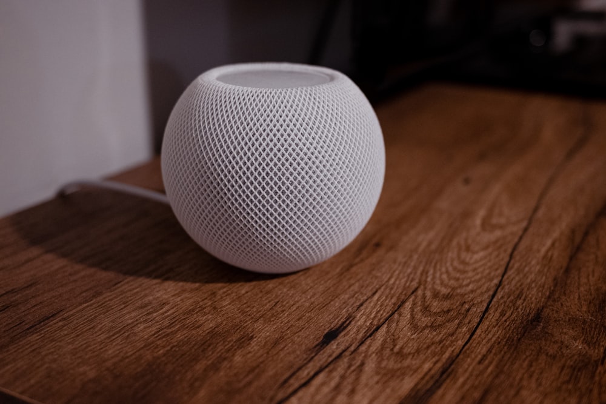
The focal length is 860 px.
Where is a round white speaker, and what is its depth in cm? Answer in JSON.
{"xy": [272, 165], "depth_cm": 36.5}
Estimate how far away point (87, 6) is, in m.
0.498
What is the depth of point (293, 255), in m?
0.395
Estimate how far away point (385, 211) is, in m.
0.507
